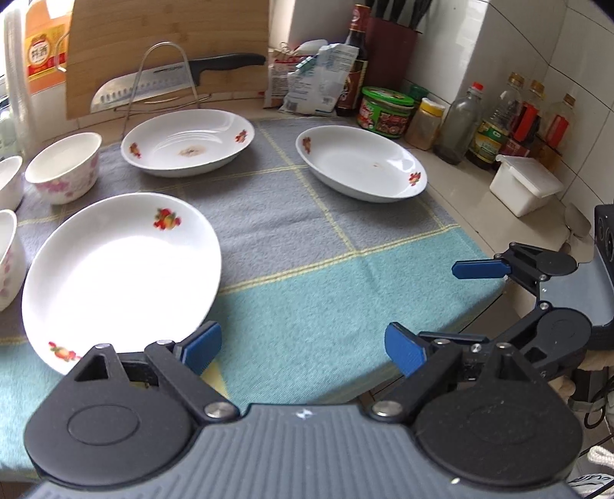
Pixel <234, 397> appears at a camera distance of 17 cm.
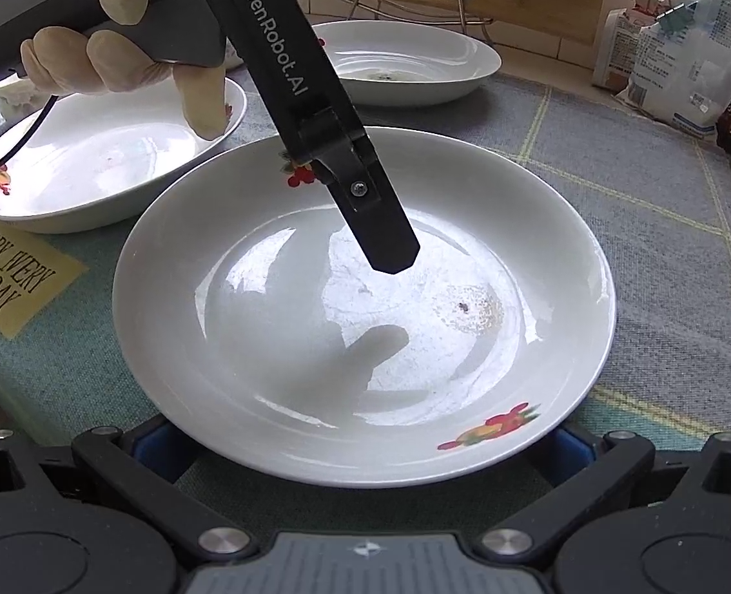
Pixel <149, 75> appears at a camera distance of 15 cm.
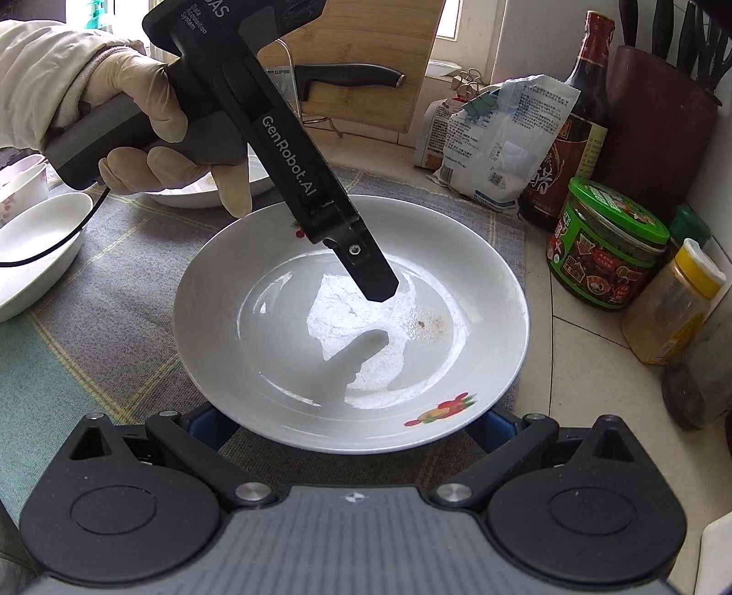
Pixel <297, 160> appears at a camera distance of 11 cm.
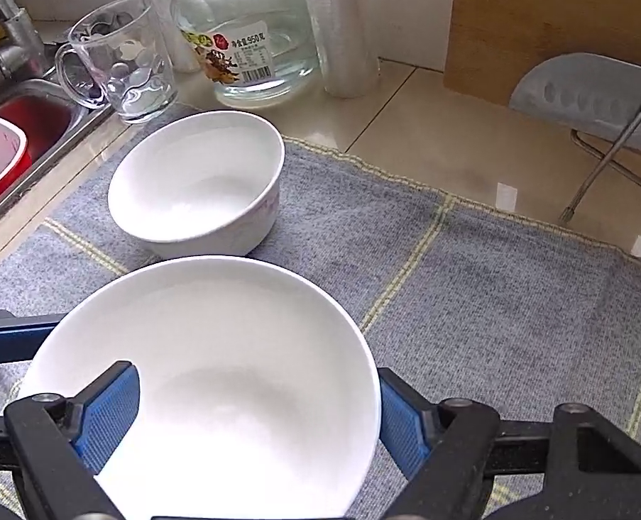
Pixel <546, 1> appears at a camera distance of 25 cm.
